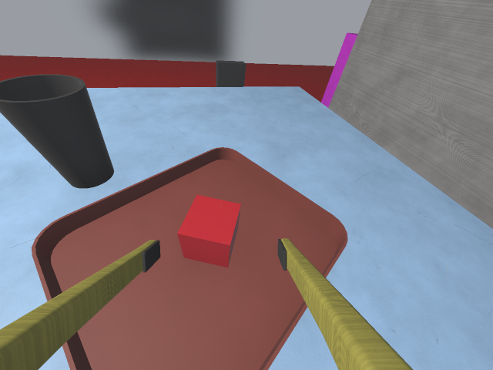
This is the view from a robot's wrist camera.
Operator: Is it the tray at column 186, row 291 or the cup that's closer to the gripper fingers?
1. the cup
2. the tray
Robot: 2
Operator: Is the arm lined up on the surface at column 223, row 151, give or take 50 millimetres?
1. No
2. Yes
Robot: 1
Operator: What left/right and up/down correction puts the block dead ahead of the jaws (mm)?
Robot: Left 6 millimetres, then up 18 millimetres
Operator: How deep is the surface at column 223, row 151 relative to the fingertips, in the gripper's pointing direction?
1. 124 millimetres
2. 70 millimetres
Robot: 1
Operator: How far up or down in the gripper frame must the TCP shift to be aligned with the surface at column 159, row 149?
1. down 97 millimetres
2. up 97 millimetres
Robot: 2
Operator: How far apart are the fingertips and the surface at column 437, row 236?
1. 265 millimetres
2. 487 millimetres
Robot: 1
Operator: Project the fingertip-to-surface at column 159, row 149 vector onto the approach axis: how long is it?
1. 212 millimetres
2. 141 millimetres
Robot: 2
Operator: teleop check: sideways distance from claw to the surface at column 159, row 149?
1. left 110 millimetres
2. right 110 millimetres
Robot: 1
